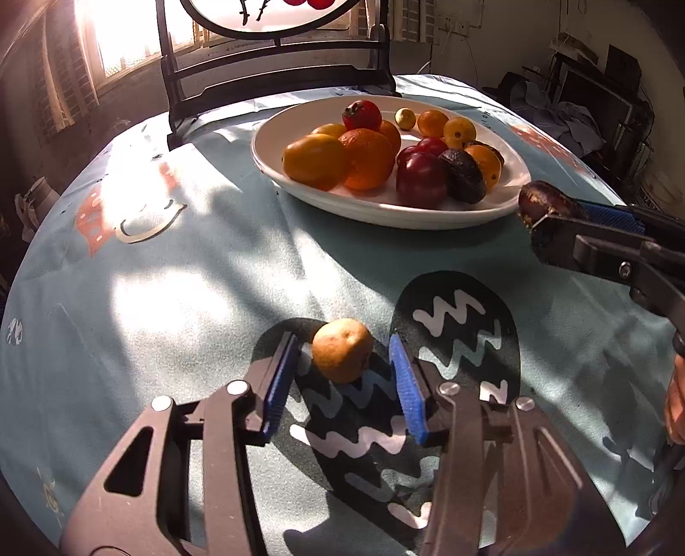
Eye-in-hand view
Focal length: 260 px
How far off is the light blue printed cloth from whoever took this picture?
Along the camera's viewing axis, the light blue printed cloth is 13.7 cm out.
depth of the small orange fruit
The small orange fruit lies at roughly 10.3 cm from the camera.
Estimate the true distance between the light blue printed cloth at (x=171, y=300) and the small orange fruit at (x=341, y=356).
The small orange fruit lies at a distance from the light blue printed cloth of about 11.2 cm.
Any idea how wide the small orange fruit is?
The true width of the small orange fruit is 2.7 cm.
